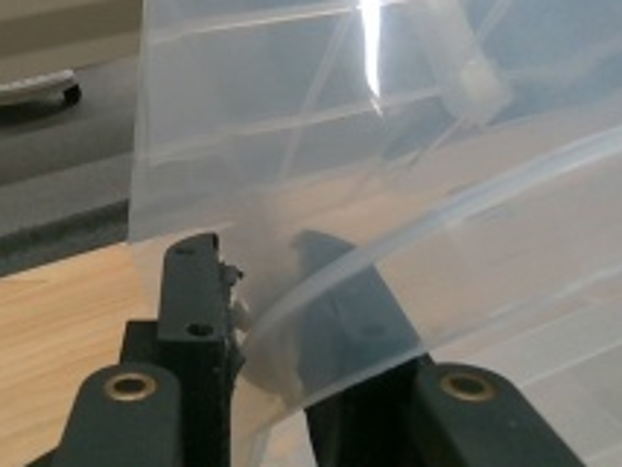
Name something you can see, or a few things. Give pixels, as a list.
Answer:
- clear lid (477, 121)

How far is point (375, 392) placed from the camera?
0.08 metres

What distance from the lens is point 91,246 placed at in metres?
1.36

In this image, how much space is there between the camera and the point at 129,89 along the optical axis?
6.341 ft

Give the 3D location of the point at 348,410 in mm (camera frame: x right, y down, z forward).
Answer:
(4, 22, 81)

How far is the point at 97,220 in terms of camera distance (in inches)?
56.27

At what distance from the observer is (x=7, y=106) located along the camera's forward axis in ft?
5.95

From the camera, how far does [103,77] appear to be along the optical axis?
6.509 ft

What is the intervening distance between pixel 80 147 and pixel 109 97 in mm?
283

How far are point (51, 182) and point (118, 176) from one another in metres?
0.17

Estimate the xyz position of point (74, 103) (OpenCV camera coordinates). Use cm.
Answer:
(-71.6, -39.7, 184.4)

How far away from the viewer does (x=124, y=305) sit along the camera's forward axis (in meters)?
0.41

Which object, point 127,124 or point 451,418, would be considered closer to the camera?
point 451,418

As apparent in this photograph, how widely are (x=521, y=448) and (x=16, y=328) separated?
38.9 cm

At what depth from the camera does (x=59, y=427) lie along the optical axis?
1.103 feet

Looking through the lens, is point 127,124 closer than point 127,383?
No

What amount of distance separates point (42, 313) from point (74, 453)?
1.245 ft
